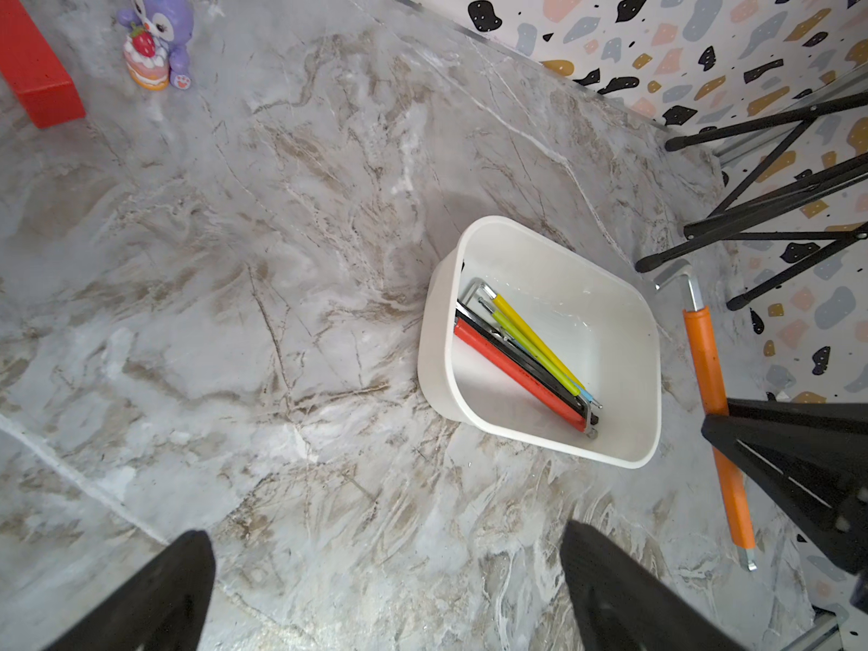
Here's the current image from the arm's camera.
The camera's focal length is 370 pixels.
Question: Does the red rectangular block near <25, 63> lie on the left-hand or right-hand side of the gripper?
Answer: left

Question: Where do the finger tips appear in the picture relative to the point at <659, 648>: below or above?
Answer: above

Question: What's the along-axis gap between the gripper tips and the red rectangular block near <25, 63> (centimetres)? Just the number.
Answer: 18.7

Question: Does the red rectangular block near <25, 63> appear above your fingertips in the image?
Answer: yes

